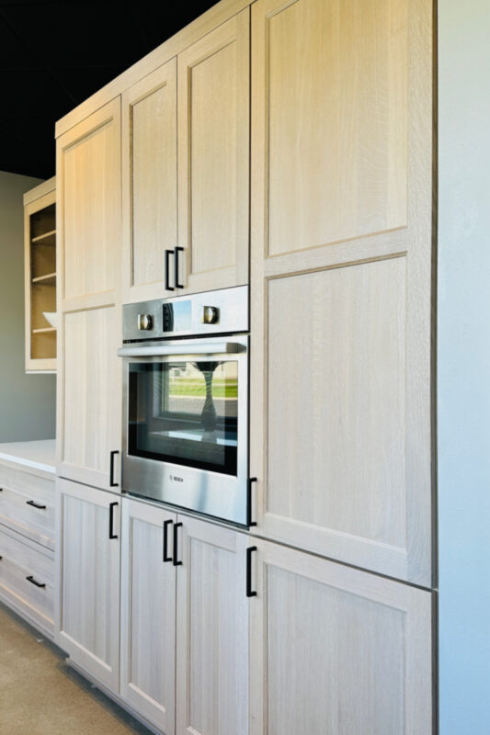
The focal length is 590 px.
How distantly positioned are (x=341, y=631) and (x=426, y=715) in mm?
240

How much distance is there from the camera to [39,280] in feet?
11.2

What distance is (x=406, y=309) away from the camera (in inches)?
46.9

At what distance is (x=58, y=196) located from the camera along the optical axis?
8.04 ft

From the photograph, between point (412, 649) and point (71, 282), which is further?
point (71, 282)

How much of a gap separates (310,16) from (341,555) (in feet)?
4.15

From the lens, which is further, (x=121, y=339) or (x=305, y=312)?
(x=121, y=339)

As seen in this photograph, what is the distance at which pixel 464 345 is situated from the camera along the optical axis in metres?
1.08

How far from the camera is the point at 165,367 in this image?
6.24 feet

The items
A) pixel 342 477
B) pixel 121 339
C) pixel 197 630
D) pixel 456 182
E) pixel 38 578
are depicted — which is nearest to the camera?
pixel 456 182

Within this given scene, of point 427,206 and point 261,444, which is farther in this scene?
point 261,444

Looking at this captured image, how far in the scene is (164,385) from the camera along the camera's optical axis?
1914mm

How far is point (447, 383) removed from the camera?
1.11m

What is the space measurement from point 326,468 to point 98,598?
127 centimetres

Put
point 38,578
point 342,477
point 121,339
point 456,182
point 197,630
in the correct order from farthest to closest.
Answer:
point 38,578 → point 121,339 → point 197,630 → point 342,477 → point 456,182

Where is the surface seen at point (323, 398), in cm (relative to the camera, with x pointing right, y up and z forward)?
(18, -7, 137)

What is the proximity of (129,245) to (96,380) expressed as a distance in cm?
53

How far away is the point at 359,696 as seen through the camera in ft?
4.21

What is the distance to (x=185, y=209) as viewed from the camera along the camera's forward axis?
179 cm

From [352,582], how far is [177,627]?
2.46 feet

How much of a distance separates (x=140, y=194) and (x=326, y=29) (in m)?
0.85

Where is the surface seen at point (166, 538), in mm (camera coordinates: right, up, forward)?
(-243, -534, 1830)

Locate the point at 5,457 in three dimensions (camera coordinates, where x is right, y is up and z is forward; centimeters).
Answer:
(-123, -46, 302)
